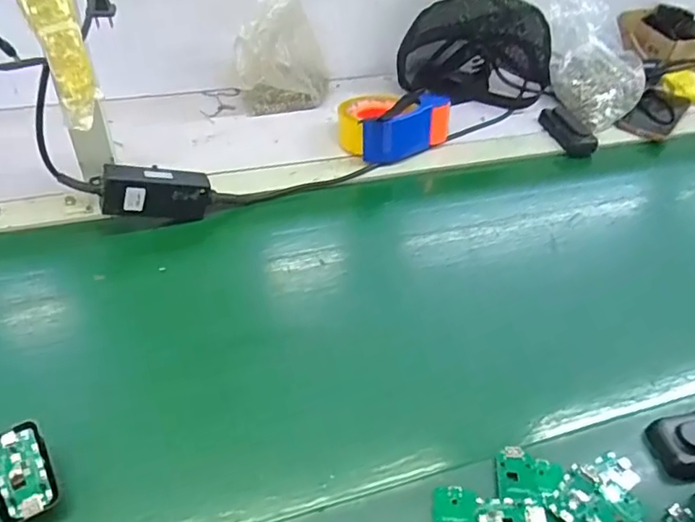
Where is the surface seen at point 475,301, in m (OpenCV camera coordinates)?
(0.170, 0.054, 0.748)

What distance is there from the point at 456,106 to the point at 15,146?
2.129ft

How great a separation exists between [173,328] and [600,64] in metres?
0.79

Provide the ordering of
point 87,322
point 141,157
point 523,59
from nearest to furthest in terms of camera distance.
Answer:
point 87,322 < point 141,157 < point 523,59

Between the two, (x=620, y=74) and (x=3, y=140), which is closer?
(x=3, y=140)

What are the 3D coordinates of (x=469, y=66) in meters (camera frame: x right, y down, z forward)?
(0.221, -0.352, 1.015)

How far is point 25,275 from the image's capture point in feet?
2.11

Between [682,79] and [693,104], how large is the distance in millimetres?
66

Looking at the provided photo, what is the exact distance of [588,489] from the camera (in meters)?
0.45

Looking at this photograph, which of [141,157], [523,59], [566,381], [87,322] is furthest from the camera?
[523,59]

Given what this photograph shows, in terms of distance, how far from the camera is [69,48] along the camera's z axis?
0.20 m

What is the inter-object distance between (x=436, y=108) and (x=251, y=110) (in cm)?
28.9

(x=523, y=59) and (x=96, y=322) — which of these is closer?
(x=96, y=322)

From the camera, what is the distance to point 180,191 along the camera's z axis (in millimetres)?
644

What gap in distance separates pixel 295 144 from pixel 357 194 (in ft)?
0.42

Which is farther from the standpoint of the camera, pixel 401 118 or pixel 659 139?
pixel 659 139

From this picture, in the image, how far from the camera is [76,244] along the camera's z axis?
674 millimetres

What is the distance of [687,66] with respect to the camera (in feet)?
3.18

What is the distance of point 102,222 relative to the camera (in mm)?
694

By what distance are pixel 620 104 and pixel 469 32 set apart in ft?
0.91

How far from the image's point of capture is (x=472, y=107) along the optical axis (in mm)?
903

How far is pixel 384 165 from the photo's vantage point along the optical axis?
30.74 inches

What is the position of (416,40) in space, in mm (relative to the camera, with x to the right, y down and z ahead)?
(110, -350, 891)
